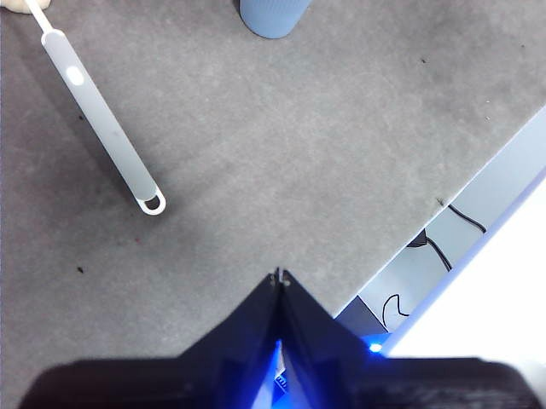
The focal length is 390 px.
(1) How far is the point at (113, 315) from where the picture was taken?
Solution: approx. 277 mm
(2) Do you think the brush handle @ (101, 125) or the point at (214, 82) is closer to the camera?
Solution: the brush handle @ (101, 125)
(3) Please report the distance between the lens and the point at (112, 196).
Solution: approx. 300 mm
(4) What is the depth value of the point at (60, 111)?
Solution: approx. 310 mm
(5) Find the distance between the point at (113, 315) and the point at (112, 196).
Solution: approx. 89 mm
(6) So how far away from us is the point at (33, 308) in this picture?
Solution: approx. 265 mm
